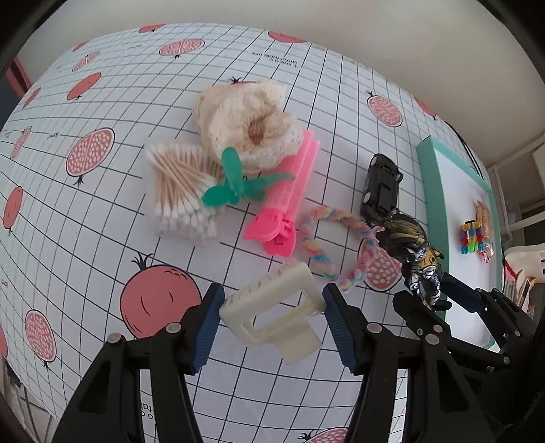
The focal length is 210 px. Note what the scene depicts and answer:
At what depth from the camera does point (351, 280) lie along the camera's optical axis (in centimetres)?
14.2

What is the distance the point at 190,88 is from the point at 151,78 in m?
0.06

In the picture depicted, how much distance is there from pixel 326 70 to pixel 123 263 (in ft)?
0.97

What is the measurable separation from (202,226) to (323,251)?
0.274ft

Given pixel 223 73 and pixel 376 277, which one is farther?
pixel 223 73

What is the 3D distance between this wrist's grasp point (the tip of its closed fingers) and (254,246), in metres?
0.03

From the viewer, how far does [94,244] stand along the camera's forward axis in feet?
0.37

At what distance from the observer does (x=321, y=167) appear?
0.519 ft

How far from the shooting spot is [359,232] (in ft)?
0.50

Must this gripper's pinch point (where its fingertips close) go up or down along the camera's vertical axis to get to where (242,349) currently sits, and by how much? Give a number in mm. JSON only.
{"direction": "down", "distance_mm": 39}

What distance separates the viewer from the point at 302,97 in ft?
0.58

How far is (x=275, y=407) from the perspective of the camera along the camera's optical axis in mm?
111

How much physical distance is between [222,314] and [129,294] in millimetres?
72

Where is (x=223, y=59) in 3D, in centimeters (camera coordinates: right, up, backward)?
(-5.6, 20.3, -17.5)

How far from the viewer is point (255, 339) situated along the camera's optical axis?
10.2 centimetres

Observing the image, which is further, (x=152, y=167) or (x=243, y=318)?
(x=152, y=167)

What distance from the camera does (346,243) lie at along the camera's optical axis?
147mm

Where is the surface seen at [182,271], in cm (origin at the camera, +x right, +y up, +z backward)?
(-5.7, -2.3, -12.3)

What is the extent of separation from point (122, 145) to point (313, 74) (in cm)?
21.8

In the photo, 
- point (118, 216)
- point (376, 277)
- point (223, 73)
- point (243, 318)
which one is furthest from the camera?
point (223, 73)

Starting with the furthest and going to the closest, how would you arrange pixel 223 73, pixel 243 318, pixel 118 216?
pixel 223 73 → pixel 118 216 → pixel 243 318

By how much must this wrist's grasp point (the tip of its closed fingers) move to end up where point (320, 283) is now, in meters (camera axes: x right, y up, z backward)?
(0.034, 0.001, -0.008)

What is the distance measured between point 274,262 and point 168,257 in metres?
0.07

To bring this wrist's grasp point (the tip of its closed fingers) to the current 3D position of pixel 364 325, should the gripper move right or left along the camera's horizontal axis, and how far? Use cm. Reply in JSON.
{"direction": "right", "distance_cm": 3.9}

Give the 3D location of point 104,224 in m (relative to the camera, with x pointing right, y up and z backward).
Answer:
(-0.124, 0.007, -0.119)

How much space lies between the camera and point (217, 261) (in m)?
0.13
